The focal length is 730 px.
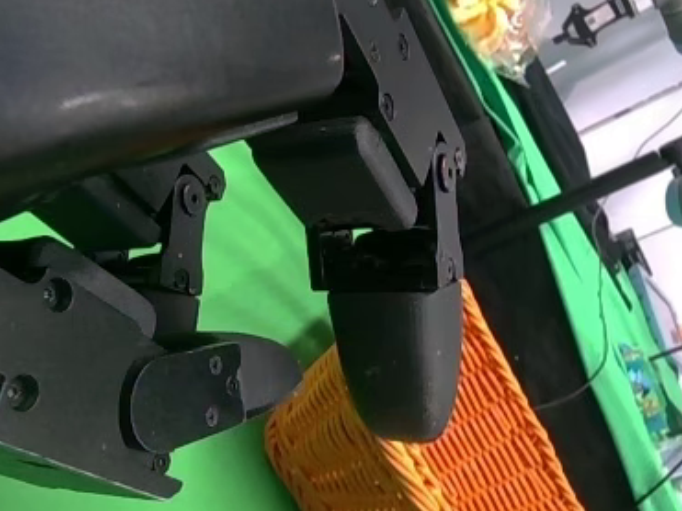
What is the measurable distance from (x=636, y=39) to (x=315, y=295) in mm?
1367

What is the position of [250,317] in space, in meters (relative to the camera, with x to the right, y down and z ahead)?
(-0.047, 0.033, 0.384)

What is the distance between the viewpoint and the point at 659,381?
1.160 meters

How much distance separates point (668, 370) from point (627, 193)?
741 mm

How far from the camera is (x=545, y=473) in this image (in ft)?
1.538

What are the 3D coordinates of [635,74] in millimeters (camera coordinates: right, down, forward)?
(737, -452, 1802)

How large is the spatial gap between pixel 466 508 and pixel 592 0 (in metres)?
1.160

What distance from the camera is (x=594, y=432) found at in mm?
899

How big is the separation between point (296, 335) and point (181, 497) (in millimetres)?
138

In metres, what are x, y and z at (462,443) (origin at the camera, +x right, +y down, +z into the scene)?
(0.079, 0.123, 0.465)

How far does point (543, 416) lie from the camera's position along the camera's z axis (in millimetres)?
911

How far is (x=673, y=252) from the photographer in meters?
1.992

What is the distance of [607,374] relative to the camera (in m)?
0.888

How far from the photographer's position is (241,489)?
32.5cm

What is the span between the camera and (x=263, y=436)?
1.169 feet

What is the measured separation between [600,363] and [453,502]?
1.618 feet

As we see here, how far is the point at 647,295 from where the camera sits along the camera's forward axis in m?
1.530

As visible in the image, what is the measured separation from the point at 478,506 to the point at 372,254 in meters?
0.375
